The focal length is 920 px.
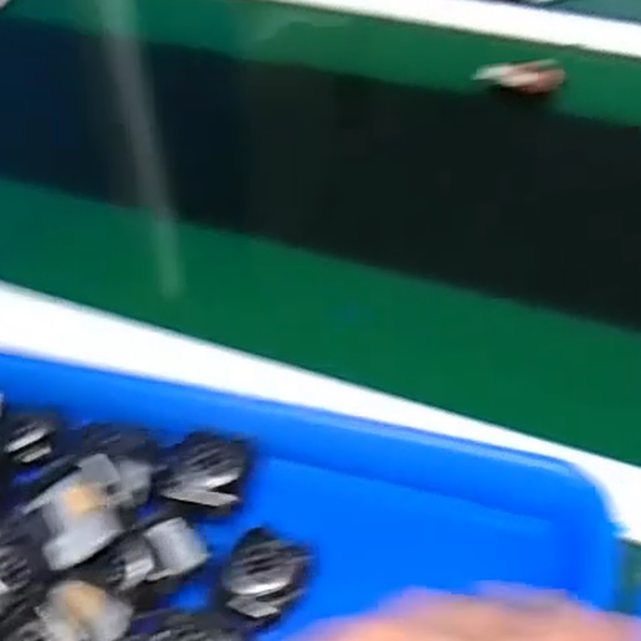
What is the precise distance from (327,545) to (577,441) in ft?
0.61

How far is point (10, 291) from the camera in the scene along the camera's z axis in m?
0.54

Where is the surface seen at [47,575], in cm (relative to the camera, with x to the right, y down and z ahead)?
(-11.6, 10.9, 38.6)

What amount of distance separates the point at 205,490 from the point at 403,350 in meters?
0.20

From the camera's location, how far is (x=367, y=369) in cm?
58.1

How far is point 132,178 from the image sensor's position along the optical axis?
0.93 m

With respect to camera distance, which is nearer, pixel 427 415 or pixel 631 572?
pixel 631 572

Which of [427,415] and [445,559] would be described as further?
[427,415]

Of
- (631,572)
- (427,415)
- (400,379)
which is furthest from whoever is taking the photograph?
(400,379)

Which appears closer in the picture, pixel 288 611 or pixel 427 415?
pixel 288 611

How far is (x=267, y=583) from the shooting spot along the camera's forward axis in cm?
38.4

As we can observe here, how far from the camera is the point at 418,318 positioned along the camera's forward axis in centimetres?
57.2

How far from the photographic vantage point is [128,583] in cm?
37.8

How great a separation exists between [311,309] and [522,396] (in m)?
0.14

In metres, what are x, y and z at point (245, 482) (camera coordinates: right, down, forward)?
(-0.034, 0.075, 0.420)

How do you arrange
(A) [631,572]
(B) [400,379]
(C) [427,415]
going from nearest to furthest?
(A) [631,572], (C) [427,415], (B) [400,379]

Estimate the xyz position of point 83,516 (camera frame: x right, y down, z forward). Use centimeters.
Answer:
(-10.4, 8.7, 40.2)

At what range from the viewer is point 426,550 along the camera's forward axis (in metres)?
0.40

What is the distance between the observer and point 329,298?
1.921 ft

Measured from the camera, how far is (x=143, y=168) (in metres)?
0.98

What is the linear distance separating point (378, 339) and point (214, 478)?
19.5 cm

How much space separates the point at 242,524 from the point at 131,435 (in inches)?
2.83

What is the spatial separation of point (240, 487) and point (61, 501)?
0.08m
